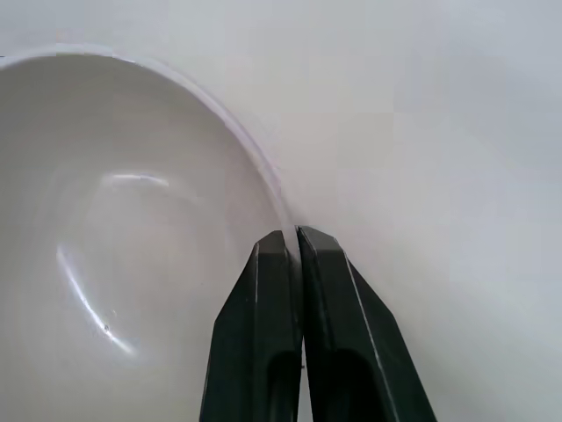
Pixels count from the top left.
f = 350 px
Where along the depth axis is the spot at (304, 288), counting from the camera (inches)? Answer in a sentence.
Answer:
Judging by eye, the spot at (304, 288) is 3in from the camera.
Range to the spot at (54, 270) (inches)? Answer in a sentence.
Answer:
Along the camera's viewing axis, the spot at (54, 270) is 5in out.
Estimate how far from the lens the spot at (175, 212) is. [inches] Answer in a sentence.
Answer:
The depth of the spot at (175, 212) is 5in.
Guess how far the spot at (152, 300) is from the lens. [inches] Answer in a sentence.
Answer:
The spot at (152, 300) appears at a camera distance of 5in.
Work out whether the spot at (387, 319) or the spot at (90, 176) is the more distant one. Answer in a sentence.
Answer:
In this photo, of the spot at (387, 319) and the spot at (90, 176), the more distant one is the spot at (90, 176).
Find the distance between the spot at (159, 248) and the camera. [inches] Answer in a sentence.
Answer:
In camera coordinates, the spot at (159, 248) has a depth of 5in.
